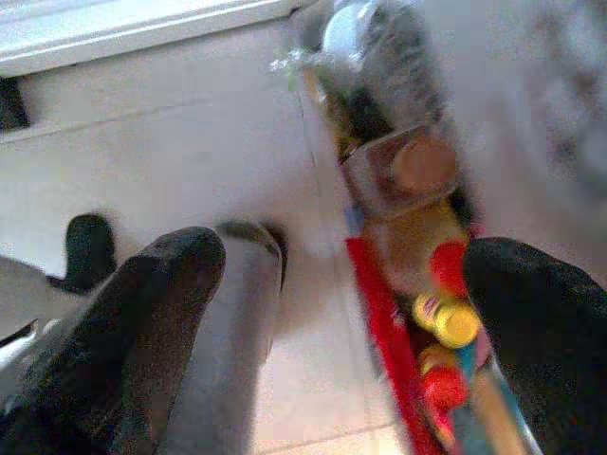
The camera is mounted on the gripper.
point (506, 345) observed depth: 8.6 cm
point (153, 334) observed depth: 6.7 cm
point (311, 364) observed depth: 65.7 cm
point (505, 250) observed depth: 8.9 cm
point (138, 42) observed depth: 55.0 cm
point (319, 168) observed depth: 62.4 cm
